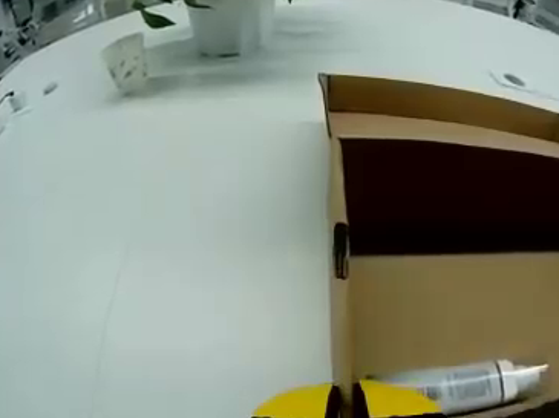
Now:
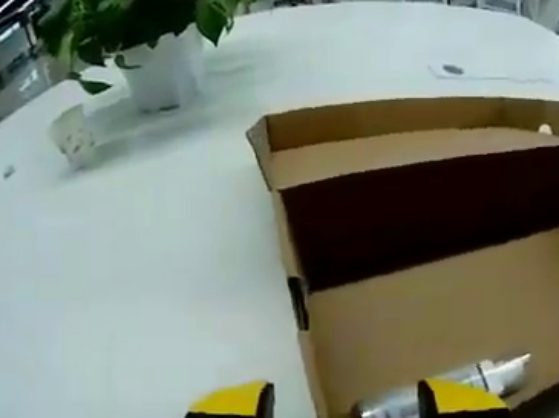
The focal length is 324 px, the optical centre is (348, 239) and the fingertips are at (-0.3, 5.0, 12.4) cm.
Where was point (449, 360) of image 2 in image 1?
[472, 351]
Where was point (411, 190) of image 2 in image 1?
[468, 173]
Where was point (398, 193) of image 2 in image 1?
[456, 172]
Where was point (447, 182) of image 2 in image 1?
[504, 175]
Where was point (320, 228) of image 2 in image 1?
[372, 189]
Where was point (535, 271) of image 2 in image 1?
out of view
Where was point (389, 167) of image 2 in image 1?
[449, 143]
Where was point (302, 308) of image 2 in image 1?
[342, 258]
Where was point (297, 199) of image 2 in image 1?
[355, 154]
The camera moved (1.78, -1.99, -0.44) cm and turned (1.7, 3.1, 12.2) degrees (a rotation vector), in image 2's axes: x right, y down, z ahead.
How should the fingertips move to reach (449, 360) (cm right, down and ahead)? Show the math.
Same point in image 1: (472, 351)
Lens distortion: too large to triangulate
Estimated depth: about 21.0 cm
Right of the camera: about 7.2 cm
Down from the camera: about 8.5 cm
Offset = (right, down, depth) - fingertips = (7.2, 8.5, 21.0) - (-0.3, 5.0, 12.4) = (7.5, 3.5, 8.6) cm
Between the fingers? no
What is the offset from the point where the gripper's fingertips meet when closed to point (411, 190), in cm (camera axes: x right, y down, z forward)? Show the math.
Same point in image 1: (468, 173)
Lens distortion: too large to triangulate
Estimated depth: about 21.6 cm
Right of the camera: about 4.3 cm
Down from the camera: about -3.4 cm
Offset = (right, down, depth) - fingertips = (4.3, -3.4, 21.6) - (-0.3, 5.0, 12.4) = (4.6, -8.4, 9.2) cm
Between the fingers? no
